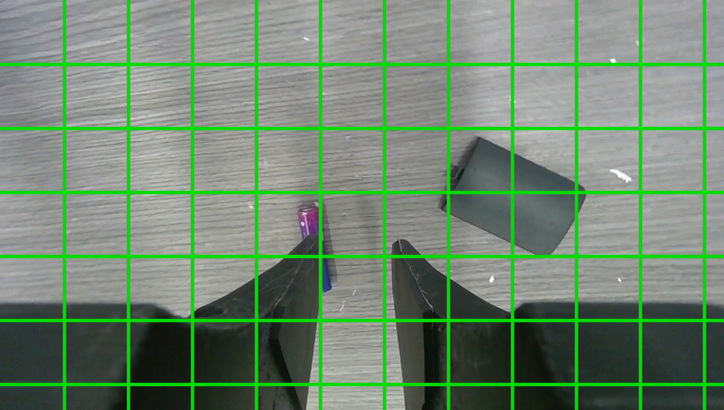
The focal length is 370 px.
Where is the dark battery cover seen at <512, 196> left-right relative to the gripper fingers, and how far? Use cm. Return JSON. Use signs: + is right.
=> {"right_cm": 7.1}
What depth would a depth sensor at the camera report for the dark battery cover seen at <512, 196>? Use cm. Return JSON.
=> {"value_cm": 16.7}
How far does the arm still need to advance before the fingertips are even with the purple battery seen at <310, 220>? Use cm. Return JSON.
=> {"value_cm": 2.8}
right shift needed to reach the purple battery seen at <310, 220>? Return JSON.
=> {"value": false}
